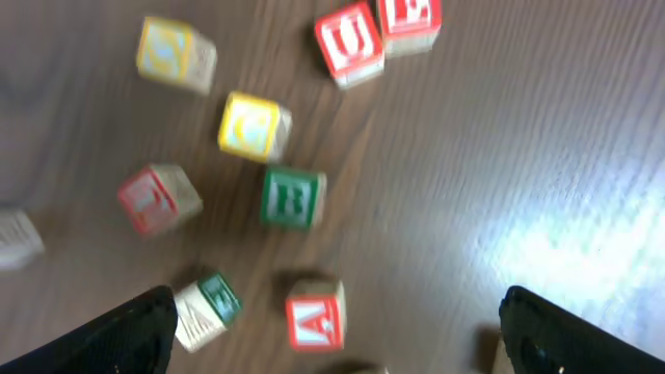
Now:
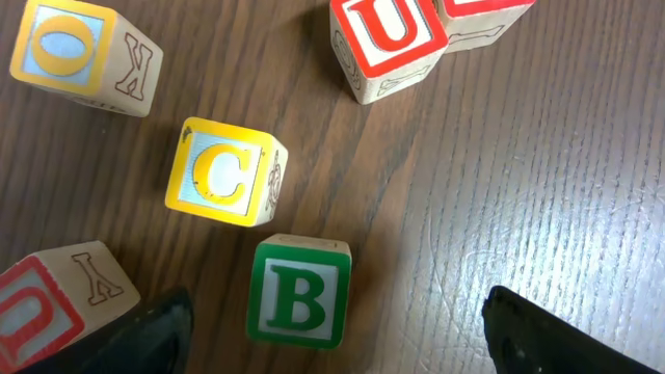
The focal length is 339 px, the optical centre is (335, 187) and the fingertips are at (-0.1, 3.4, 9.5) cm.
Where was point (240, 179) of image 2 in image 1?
[260, 131]
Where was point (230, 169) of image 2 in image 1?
[255, 126]
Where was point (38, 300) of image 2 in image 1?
[153, 193]
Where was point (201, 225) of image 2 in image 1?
[237, 165]
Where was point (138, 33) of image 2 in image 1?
[202, 38]
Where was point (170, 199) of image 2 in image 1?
[220, 144]
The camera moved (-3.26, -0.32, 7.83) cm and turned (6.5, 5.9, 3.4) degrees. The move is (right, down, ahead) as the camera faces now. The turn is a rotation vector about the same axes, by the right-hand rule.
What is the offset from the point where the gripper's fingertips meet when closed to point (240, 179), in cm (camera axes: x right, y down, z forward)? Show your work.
In image 1: (260, 131)
Lens distortion: small
Corrected for the turn = (260, 131) rotated by (-6.5, -5.9, -3.4) degrees = (221, 175)
Shift in x = 221 − 240 = -19 px
Pixels from centre = 221 − 335 = -114 px
Depth = (focal length × move right − pixels from centre × move ahead) / shift = (339 × (-3.26) − (-114) × 7.83) / (-19) = (-1105.14 − (-892.62)) / (-19) = -212.52 / (-19) = 11.2 cm
Right of the camera = (x − centre x) × depth / focal length = (240 − 335) × 11.2 / 339 = -3.1 cm
Down from the camera = (y − centre y) × depth / focal length = (179 − 187) × 11.2 / 339 = -0.3 cm
Offset = (right, down, depth) − fingertips = (-3.1, -0.3, 11.2) − (-0.1, 3.4, 9.5) = (-3.0, -3.7, 1.7) cm
Is that point where the fingertips would close? no
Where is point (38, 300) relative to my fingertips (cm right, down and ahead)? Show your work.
In image 1: (153, 193)
Lens distortion: small
Corrected for the turn = (153, 193) rotated by (-6.5, -5.9, -3.4) degrees = (105, 246)
Shift in x = 105 − 38 = 67 px
Pixels from centre = 105 − 335 = -230 px
Depth = (focal length × move right − pixels from centre × move ahead) / shift = (339 × (-3.26) − (-230) × 7.83) / 67 = (-1105.14 − (-1800.9)) / 67 = 695.76 / 67 = 10.4 cm
Right of the camera = (x − centre x) × depth / focal length = (38 − 335) × 10.4 / 339 = -9.1 cm
Down from the camera = (y − centre y) × depth / focal length = (300 − 187) × 10.4 / 339 = 3.5 cm
Offset = (right, down, depth) − fingertips = (-9.1, 3.5, 10.4) − (-0.1, 3.4, 9.5) = (-9.0, 0.1, 0.9) cm
Is that point where the fingertips would close? no
